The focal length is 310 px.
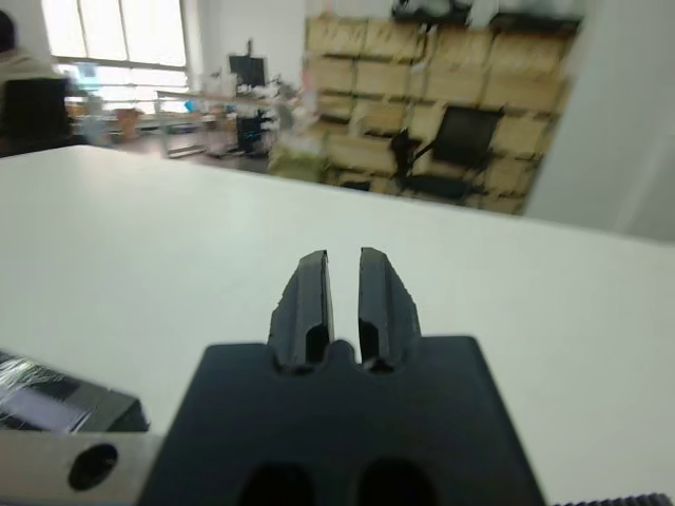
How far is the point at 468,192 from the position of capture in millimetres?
1992

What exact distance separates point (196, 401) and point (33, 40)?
15.687ft

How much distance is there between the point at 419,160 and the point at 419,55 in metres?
0.887

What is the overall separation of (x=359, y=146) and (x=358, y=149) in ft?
0.084

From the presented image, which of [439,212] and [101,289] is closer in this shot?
[101,289]

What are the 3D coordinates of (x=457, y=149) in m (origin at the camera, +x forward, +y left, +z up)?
(2.227, -0.772, 0.865)

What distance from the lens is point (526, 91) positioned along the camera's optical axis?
2170 mm

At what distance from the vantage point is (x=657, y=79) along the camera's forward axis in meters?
1.773

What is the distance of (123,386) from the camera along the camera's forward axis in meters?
0.193

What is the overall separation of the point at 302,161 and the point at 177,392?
7.779 ft

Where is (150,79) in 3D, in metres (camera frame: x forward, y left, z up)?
(4.199, 2.691, 2.594)

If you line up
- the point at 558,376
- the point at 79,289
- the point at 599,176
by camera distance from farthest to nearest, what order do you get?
the point at 599,176
the point at 79,289
the point at 558,376

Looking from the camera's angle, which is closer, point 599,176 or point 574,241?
point 574,241

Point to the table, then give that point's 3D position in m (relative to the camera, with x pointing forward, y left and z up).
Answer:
(159, 232), at (0.391, 0.236, 0.048)

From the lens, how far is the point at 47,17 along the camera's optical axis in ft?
9.941

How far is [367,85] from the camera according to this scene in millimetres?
2741

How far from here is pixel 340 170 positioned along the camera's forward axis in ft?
8.873

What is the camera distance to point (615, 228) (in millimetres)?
2096
